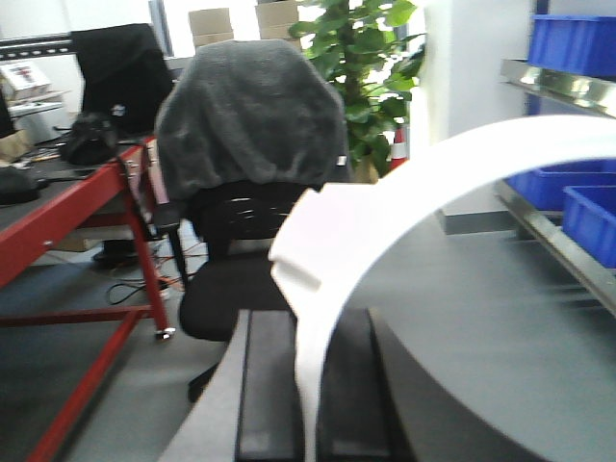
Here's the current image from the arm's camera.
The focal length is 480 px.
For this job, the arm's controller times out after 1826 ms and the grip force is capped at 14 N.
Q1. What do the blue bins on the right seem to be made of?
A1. Plastic

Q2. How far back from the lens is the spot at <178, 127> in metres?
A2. 1.55 metres

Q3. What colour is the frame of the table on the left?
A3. Red

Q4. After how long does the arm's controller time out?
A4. The arm's controller times out after 1826 ms.

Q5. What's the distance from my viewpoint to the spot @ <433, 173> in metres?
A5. 0.09 metres

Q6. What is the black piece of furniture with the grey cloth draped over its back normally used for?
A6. Sitting on

